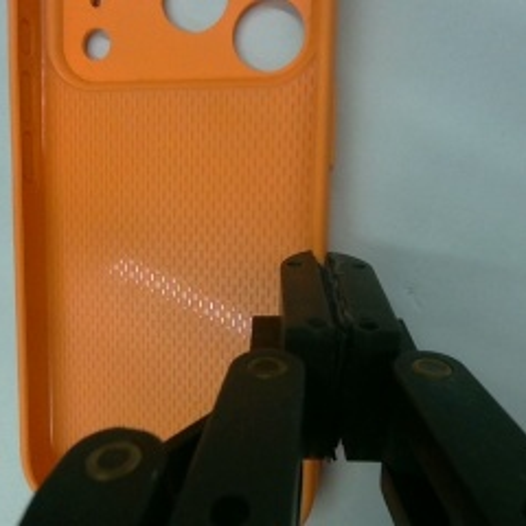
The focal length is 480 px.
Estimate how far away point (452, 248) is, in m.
0.107
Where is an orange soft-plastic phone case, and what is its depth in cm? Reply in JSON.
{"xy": [172, 141], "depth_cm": 11.0}
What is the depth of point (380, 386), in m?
0.072
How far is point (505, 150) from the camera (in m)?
0.103
